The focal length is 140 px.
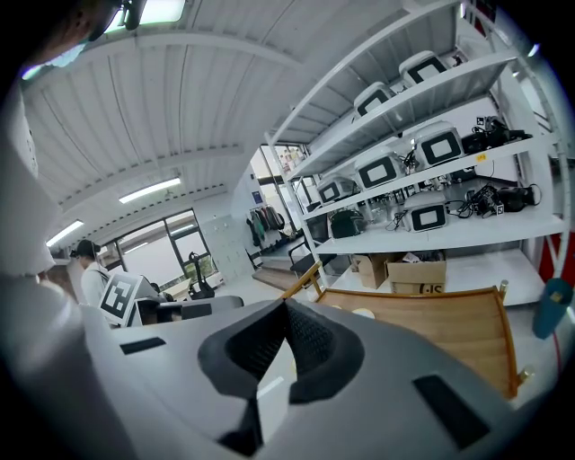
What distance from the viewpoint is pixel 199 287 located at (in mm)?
1798

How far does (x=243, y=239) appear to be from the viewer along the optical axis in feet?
13.48

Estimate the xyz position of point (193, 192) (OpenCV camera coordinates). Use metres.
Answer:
(-2.726, -1.237, 3.471)

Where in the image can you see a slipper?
(362, 314)

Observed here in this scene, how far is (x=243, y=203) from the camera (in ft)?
14.01

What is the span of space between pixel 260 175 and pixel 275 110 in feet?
11.27

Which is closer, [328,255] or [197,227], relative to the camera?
[328,255]

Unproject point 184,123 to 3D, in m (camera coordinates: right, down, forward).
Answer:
(-1.421, -1.556, 1.319)

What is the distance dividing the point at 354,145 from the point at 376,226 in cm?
79.1

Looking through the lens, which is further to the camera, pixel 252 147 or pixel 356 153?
pixel 252 147

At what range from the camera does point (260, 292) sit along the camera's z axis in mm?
2423

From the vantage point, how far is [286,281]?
7.263 ft

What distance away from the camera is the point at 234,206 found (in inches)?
162.45

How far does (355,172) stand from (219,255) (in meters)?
3.56

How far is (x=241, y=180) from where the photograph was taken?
14.224ft

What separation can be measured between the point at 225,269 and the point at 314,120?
144.43 inches

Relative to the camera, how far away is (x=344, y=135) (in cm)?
71.7

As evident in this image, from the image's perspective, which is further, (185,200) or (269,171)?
(269,171)
